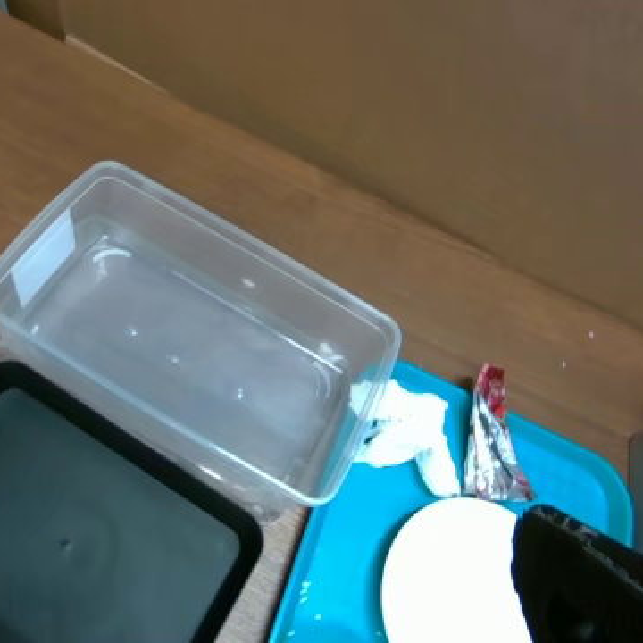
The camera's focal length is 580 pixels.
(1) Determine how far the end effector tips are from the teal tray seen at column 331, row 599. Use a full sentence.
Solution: The gap between the jaw tips and the teal tray seen at column 331, row 599 is about 44.7 cm.
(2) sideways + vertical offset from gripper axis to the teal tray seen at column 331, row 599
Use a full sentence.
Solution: The alignment correction needed for the teal tray seen at column 331, row 599 in the tool frame is 7.8 cm right and 35.1 cm down.
